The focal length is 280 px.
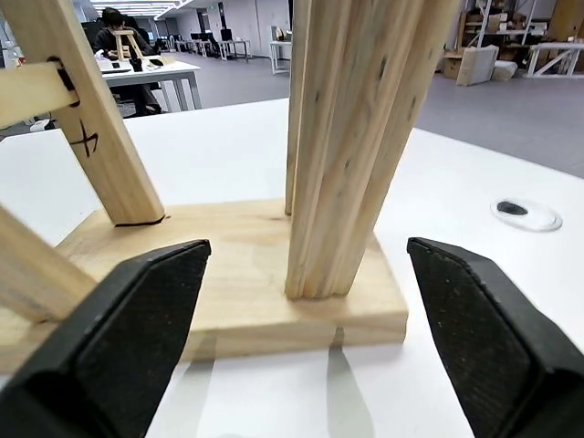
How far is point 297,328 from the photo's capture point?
150 mm

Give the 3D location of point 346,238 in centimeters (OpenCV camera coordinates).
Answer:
(2.2, 0.3, 13.1)

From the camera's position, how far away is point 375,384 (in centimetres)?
14.3

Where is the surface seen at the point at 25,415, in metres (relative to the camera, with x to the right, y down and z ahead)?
(-0.042, 0.028, 0.041)

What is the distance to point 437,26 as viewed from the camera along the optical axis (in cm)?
8.0

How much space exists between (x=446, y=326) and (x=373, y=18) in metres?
0.09

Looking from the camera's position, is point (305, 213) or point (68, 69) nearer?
point (305, 213)

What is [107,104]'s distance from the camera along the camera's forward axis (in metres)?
0.19

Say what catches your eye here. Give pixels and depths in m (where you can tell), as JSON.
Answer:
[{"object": "seat board", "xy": [238, 302]}, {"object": "leg", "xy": [351, 147], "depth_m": 0.102}]

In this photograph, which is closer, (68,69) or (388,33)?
(388,33)

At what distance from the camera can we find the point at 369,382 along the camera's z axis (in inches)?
5.68

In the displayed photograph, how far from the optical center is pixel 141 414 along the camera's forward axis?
0.207ft

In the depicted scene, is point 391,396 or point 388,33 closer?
point 388,33

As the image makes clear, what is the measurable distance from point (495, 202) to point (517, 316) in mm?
282

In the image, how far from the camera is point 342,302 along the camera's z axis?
0.16 metres

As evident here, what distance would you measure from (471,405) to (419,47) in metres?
0.10

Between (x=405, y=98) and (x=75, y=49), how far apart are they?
198 millimetres

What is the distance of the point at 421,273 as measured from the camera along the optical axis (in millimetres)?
93
